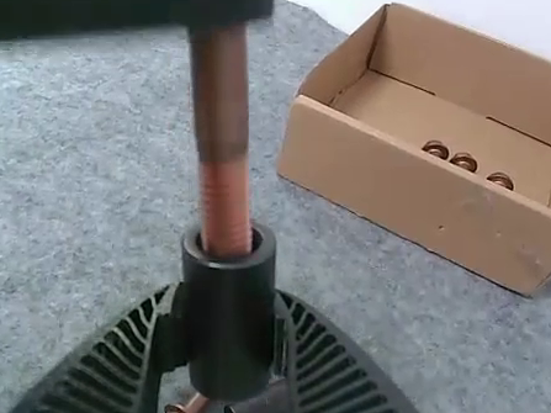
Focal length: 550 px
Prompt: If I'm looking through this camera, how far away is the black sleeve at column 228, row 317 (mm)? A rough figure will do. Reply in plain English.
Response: The black sleeve at column 228, row 317 lies at roughly 115 millimetres from the camera.

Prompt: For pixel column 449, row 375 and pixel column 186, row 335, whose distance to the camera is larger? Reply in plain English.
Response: From the camera's viewpoint, the farther of pixel column 449, row 375 and pixel column 186, row 335 is pixel column 449, row 375.

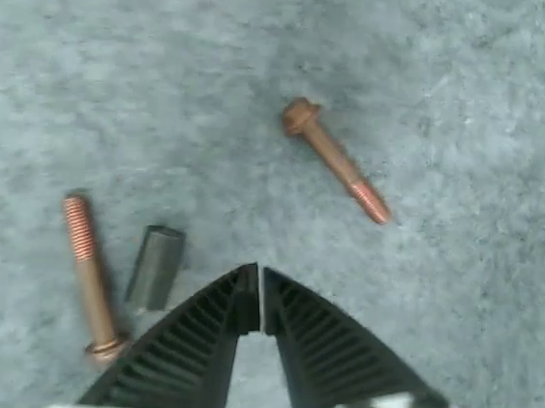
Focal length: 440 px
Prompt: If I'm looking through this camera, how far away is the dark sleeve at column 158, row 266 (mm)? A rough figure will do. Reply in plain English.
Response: The dark sleeve at column 158, row 266 lies at roughly 187 millimetres from the camera.

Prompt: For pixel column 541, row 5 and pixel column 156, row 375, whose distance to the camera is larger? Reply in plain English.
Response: From the camera's viewpoint, the farther of pixel column 541, row 5 and pixel column 156, row 375 is pixel column 541, row 5.

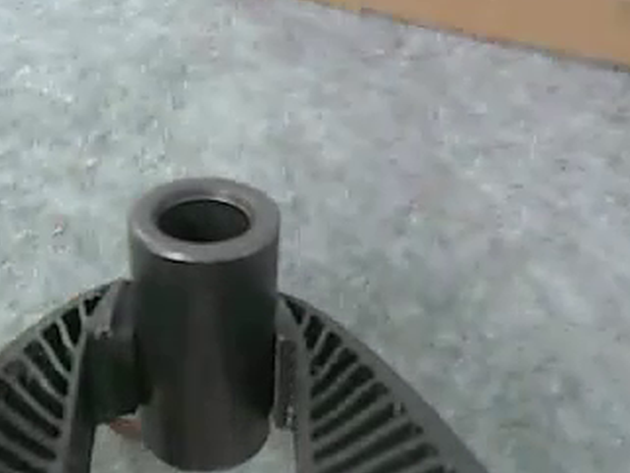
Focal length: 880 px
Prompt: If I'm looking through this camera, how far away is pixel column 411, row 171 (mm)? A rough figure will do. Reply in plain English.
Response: Pixel column 411, row 171 lies at roughly 321 millimetres from the camera.

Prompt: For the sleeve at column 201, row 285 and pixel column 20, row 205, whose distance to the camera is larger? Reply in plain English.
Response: From the camera's viewpoint, the farther of the sleeve at column 201, row 285 and pixel column 20, row 205 is pixel column 20, row 205.

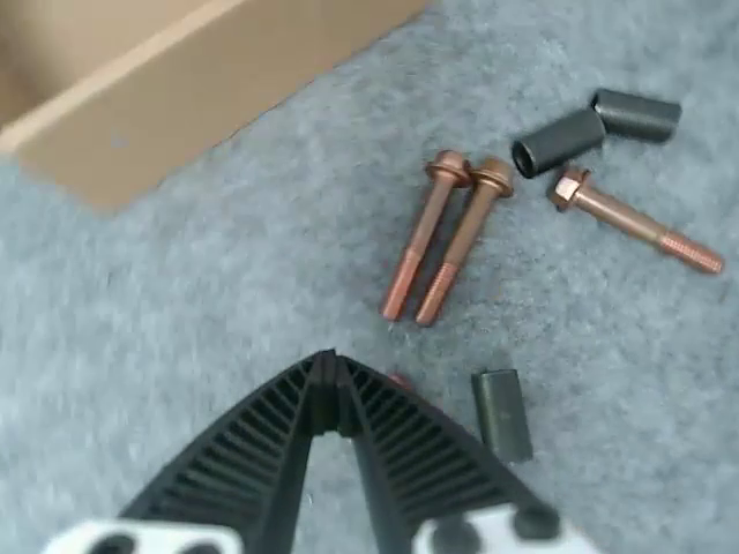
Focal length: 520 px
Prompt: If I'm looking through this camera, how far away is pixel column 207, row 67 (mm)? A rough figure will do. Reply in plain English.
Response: Pixel column 207, row 67 lies at roughly 194 millimetres from the camera.

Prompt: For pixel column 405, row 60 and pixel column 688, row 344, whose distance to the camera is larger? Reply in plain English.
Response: From the camera's viewpoint, the farther of pixel column 405, row 60 and pixel column 688, row 344 is pixel column 405, row 60.

